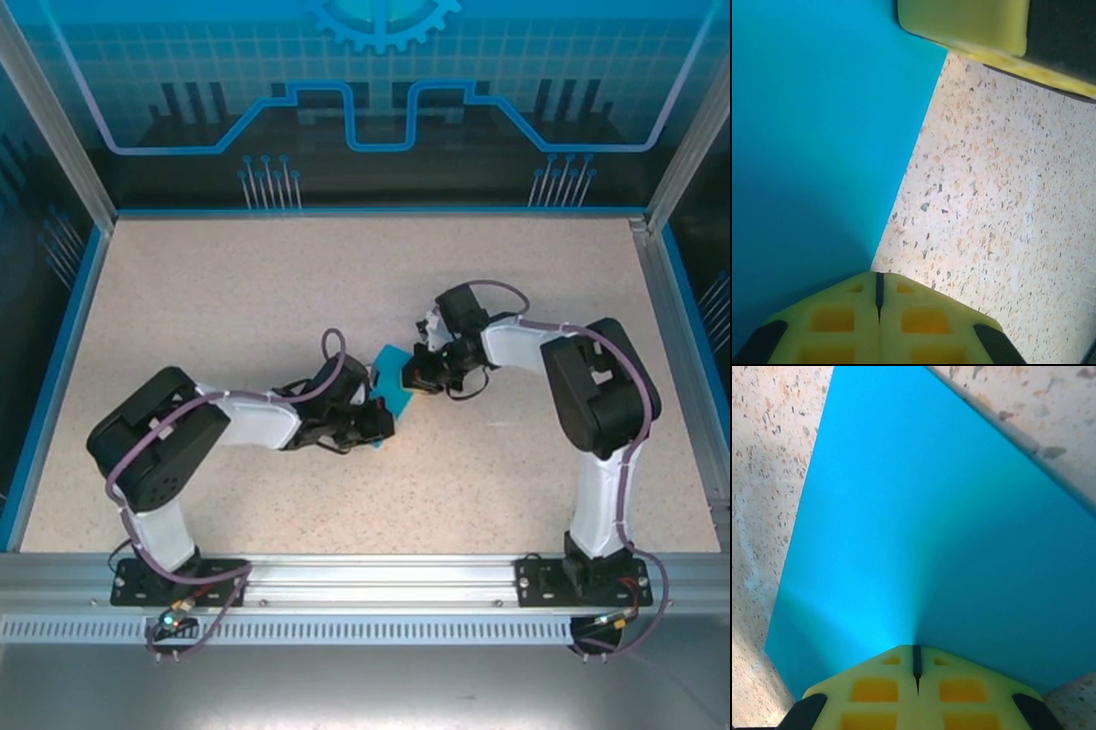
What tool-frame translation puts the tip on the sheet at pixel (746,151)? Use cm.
Estimate: 3.0 centimetres left, 4.9 centimetres up and 0.6 centimetres back.
